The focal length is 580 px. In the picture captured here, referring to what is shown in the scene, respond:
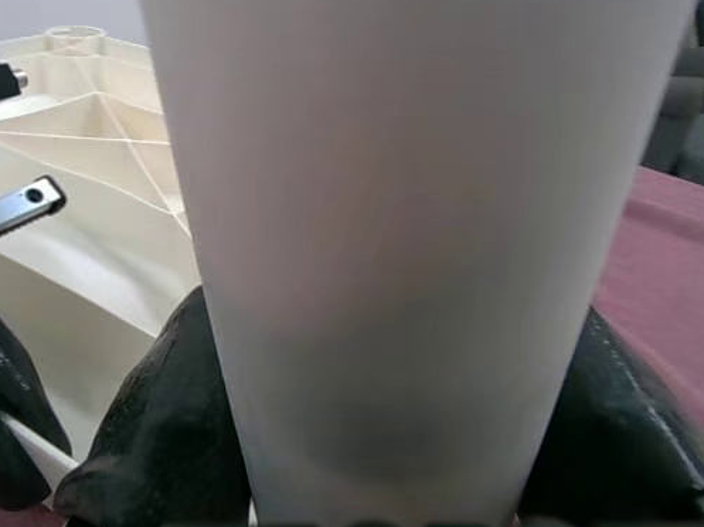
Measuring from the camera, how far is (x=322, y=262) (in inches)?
2.37

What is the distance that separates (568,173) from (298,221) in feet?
0.088

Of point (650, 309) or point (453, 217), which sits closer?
point (453, 217)

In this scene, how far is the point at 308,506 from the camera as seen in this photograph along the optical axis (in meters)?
0.063

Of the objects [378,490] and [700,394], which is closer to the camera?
[378,490]

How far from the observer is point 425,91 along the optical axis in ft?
0.164

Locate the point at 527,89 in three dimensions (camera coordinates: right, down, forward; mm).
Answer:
(15, -15, 50)

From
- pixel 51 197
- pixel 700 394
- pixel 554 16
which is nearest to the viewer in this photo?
pixel 554 16

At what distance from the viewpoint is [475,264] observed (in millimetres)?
59

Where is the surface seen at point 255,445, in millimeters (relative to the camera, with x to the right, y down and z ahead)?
(-11, 20, 63)

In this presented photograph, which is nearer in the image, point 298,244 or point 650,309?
point 298,244

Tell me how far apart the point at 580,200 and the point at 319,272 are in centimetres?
2.7

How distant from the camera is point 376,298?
0.061m

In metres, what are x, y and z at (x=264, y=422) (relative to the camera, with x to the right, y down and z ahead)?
(-0.009, 0.017, 0.060)

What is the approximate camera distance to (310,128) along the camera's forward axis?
53 mm

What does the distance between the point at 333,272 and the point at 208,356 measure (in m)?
0.018

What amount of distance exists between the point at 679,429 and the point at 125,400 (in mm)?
58

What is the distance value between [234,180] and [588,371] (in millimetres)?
43

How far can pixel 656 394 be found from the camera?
0.062m

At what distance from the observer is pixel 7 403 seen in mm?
160

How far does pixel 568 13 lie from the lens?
4.7 cm

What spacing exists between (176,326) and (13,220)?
0.147 m

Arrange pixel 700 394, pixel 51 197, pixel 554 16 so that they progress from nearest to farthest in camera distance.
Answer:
pixel 554 16, pixel 51 197, pixel 700 394
